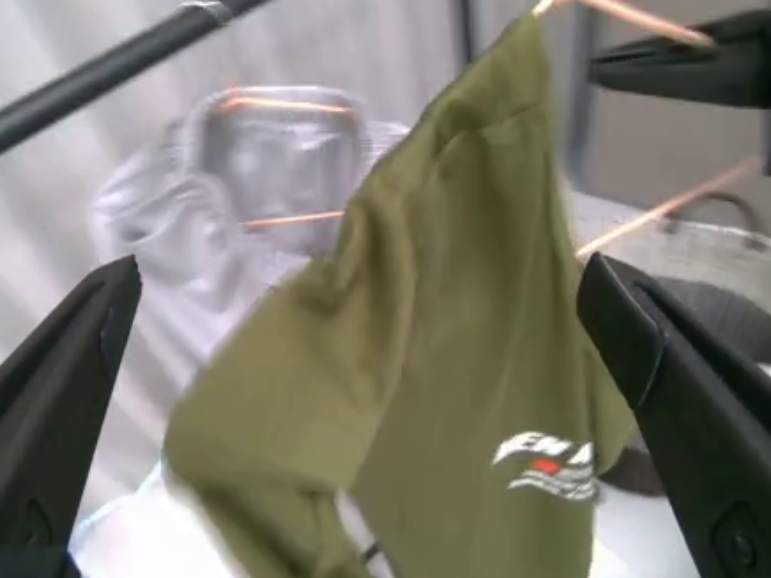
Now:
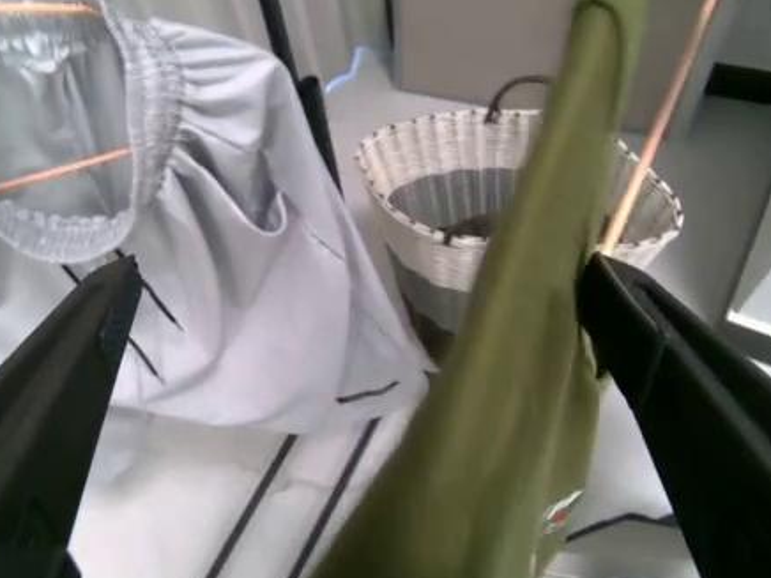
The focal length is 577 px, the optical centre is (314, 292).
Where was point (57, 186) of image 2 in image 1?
[289, 230]
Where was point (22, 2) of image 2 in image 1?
[303, 102]
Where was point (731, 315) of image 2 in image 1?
out of view
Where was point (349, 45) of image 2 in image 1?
hidden
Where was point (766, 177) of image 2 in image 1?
out of view
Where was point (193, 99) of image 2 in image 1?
hidden
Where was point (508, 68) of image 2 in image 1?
[701, 184]
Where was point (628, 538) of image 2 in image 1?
out of view
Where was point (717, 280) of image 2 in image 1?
out of view
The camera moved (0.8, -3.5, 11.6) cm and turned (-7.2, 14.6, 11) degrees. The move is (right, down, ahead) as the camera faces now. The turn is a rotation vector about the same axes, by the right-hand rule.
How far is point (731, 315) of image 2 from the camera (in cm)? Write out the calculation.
Match in image 1: out of view, so can't triangulate
Depth: about 112.5 cm
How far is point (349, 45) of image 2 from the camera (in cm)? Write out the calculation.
Match in image 1: hidden, so can't triangulate
Depth: about 190.3 cm
